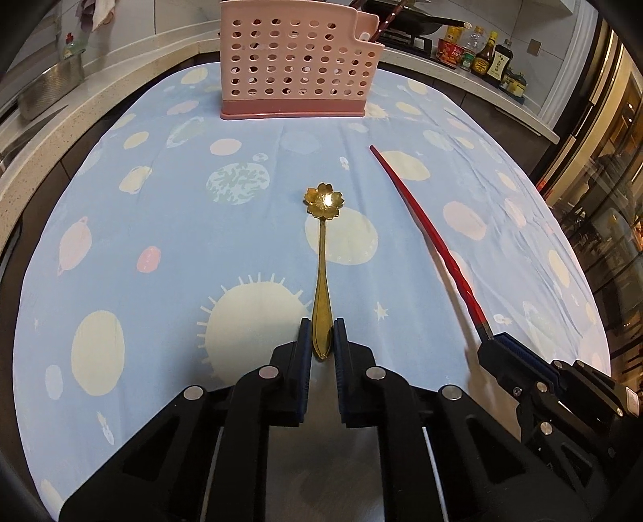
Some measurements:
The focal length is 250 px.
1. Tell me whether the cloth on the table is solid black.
No, the cloth is light blue with a pattern of pale spots.
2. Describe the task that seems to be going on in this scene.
Grippers seem to be picking up utensils, possibly to put them in the pink basket.
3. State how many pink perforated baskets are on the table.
One
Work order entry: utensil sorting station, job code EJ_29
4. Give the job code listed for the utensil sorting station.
EJ_29
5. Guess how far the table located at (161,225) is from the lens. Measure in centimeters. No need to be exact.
about 15 cm
